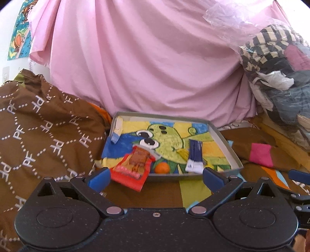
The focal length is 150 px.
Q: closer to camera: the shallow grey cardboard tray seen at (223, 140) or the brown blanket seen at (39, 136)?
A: The brown blanket
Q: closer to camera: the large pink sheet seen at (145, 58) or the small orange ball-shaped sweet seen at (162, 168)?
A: The small orange ball-shaped sweet
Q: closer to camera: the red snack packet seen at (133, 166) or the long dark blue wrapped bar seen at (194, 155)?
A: The red snack packet
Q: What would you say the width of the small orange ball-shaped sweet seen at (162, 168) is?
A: ~3.2 centimetres
